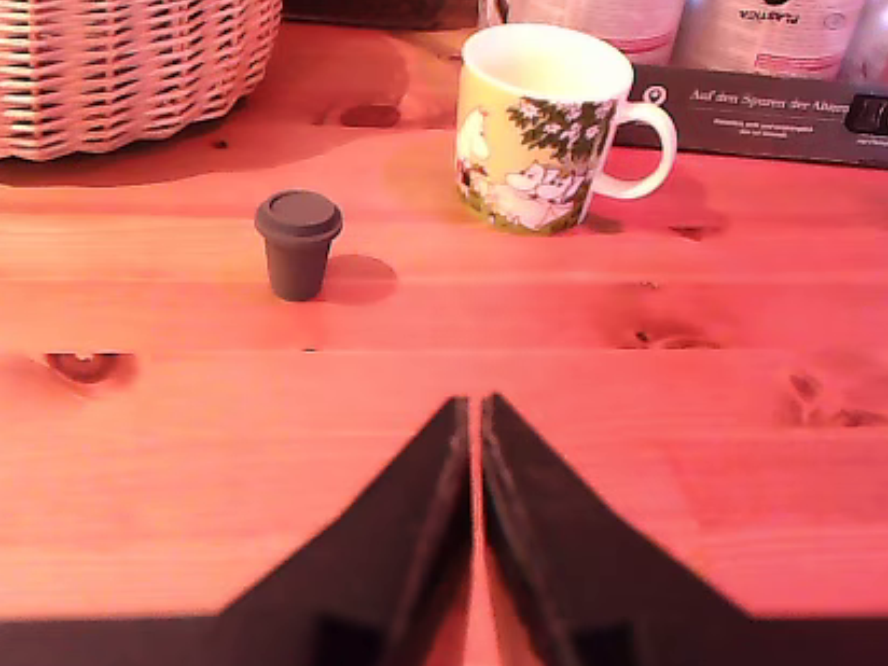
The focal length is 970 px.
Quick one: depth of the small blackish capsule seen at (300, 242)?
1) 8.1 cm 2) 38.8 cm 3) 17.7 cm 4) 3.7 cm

2) 38.8 cm

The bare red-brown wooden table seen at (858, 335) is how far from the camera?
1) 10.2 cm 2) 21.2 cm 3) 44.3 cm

3) 44.3 cm

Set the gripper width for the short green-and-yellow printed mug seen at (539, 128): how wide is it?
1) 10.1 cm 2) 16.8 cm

1) 10.1 cm

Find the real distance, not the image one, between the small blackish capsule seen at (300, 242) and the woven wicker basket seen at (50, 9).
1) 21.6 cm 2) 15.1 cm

2) 15.1 cm

